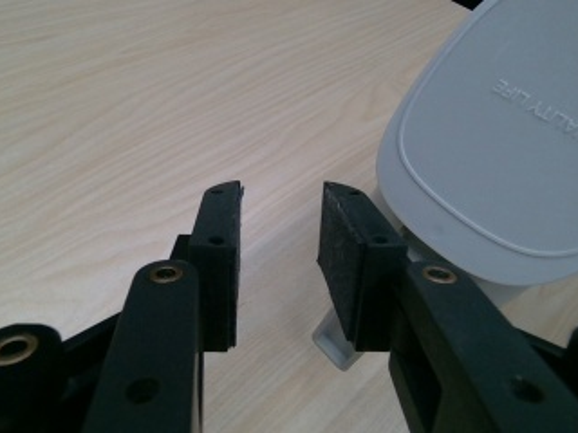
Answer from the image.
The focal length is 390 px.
If you measured straight from the lid located at x=526, y=136 to the surface at x=9, y=130 with a ruler, what would you get in inches? Format: JSON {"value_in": 12.0}
Given 3.1 inches, is the lid located at x=526, y=136 nearer the camera than that? Format: JSON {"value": false}
How much deeper does the surface at x=47, y=69 sit in the image than the surface at x=167, y=183 in inches? Format: JSON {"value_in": 1.9}
How far is the surface at x=329, y=96 from me, looking through this camera in inches? Format: JSON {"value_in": 13.8}
